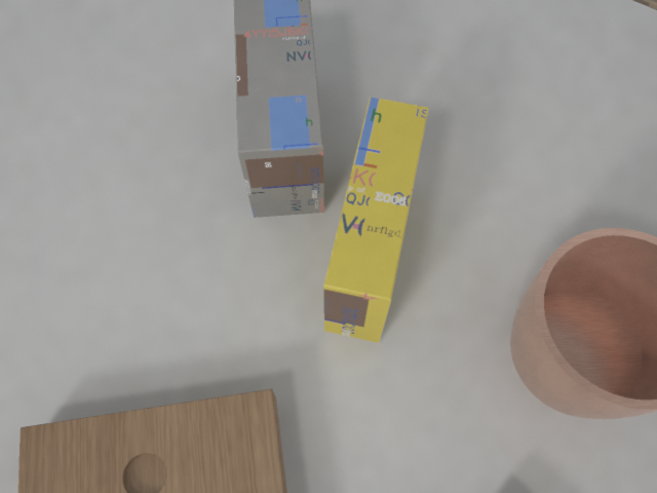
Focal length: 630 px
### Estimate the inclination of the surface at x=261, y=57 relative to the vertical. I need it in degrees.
90°

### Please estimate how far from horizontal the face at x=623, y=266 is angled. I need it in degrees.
86°

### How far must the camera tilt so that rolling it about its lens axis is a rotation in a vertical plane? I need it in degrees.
67°

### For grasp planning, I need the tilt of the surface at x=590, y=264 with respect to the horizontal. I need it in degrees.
85°

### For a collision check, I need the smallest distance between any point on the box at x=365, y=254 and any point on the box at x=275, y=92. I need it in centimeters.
2 cm

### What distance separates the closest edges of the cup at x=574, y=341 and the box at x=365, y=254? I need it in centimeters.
7 cm

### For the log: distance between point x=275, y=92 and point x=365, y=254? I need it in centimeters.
11 cm

